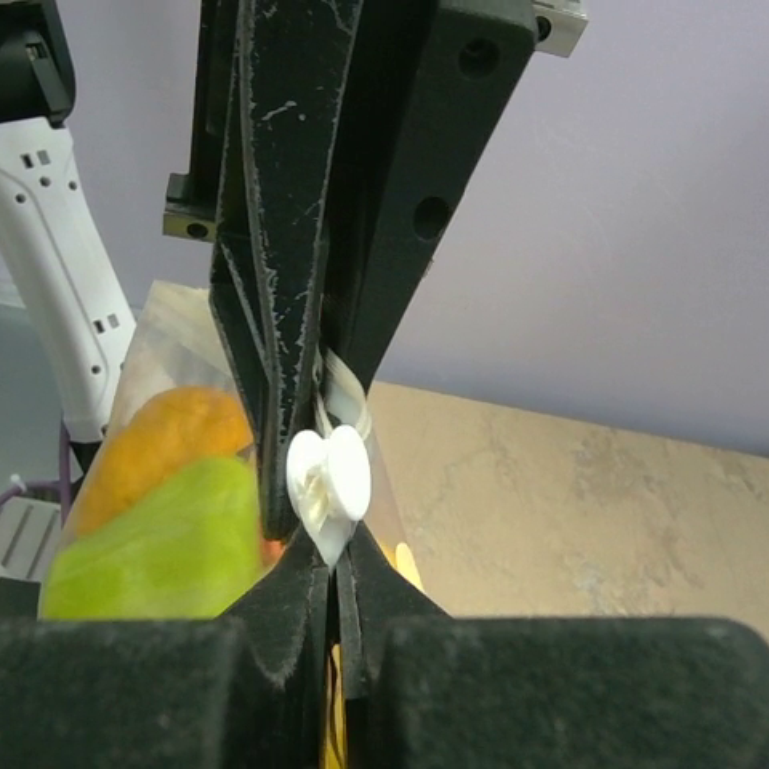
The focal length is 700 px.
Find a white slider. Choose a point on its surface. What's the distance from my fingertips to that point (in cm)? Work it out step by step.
Where the fingertips would meet: pixel (334, 517), depth ~ 14.8 cm
White slider: pixel (327, 460), depth ~ 12.8 cm
Ahead = object depth - fingertip depth = 12.8 - 14.8 = -2.0 cm
Right of the fingertips ~ -0.1 cm
Down from the fingertips ~ -1.4 cm
Distance = sqrt(ahead**2 + right**2 + down**2) = sqrt((-2.0)**2 + (-0.1)**2 + (-1.4)**2) = 2.4 cm
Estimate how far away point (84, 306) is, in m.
0.428
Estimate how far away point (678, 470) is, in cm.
78.2
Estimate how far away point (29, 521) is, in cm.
54.5
